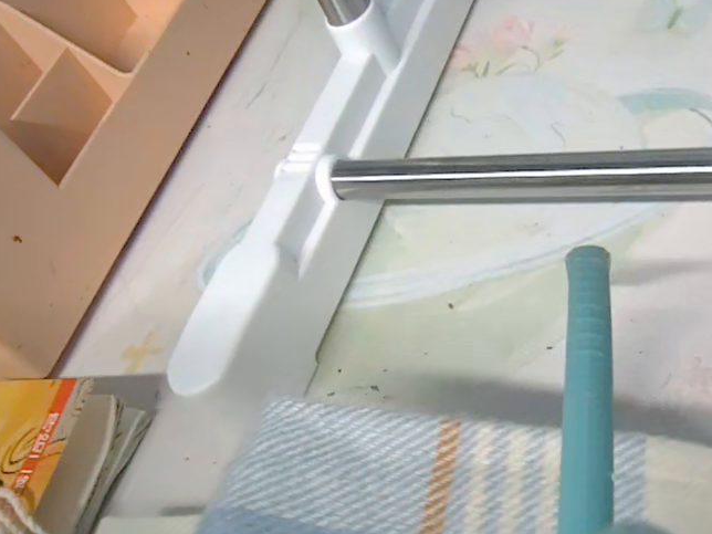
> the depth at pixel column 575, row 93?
392 millimeters
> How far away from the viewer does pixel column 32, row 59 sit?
492 millimeters
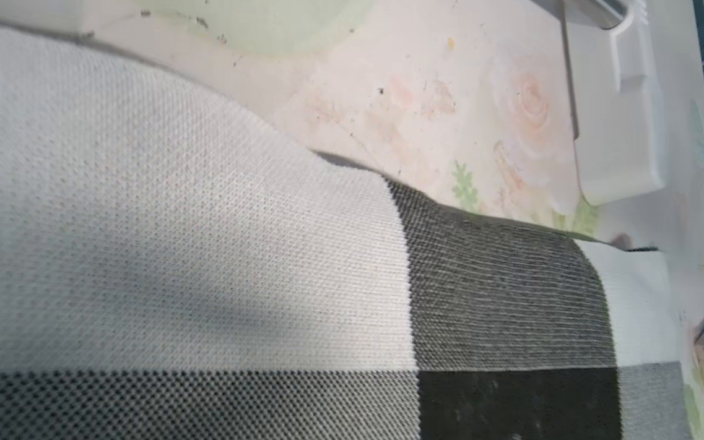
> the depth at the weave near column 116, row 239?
96 millimeters
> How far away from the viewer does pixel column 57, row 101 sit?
93 millimeters
